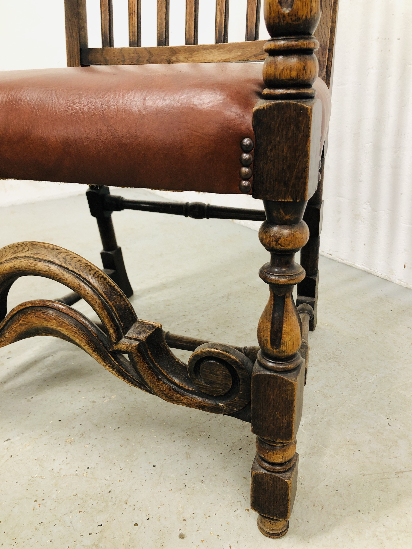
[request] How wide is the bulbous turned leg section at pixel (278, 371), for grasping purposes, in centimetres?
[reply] 5 centimetres.
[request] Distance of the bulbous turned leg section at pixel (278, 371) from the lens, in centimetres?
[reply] 74 centimetres.
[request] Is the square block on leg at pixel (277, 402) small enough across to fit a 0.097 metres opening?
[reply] Yes.
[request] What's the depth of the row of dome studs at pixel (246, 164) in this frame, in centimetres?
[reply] 69 centimetres.
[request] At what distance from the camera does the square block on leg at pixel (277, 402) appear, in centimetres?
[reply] 75 centimetres.
